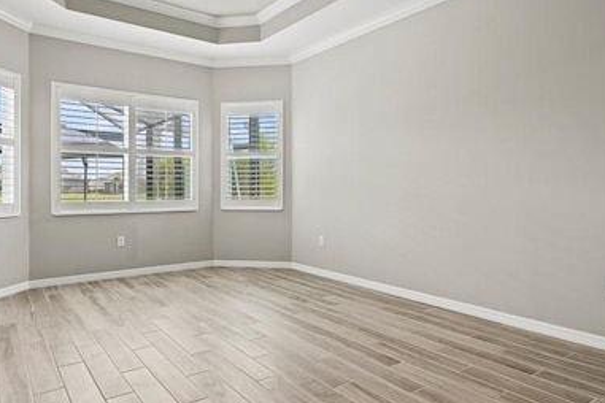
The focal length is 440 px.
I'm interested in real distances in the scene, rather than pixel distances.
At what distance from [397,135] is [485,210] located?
116cm

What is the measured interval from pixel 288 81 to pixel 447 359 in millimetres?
3992

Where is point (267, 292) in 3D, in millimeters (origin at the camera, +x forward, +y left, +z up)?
(4409, 369, -916)

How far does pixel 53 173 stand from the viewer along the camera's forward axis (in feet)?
14.9

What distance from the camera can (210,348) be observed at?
9.50ft

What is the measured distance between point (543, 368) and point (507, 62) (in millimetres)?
2225

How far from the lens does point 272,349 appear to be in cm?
288

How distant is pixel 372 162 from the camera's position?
15.3ft

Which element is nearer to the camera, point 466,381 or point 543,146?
point 466,381

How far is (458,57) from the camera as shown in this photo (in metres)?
3.84

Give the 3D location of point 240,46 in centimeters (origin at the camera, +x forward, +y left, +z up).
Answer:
(521, 76, 187)

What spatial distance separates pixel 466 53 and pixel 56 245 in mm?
4460

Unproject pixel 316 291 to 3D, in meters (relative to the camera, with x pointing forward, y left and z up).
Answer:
(4.52, -0.13, -0.92)

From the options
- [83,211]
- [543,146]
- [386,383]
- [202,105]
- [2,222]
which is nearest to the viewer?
[386,383]

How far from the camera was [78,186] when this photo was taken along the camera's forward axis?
4.73m

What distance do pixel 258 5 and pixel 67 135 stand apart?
2.55 meters

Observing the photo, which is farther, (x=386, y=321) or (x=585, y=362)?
(x=386, y=321)

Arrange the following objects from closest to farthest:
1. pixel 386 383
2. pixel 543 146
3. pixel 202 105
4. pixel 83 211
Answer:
pixel 386 383 < pixel 543 146 < pixel 83 211 < pixel 202 105

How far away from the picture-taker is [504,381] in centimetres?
252

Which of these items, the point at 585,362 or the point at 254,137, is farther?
the point at 254,137

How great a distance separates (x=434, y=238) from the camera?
4081mm

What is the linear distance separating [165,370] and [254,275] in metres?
2.73

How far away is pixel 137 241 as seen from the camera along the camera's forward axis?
17.0ft
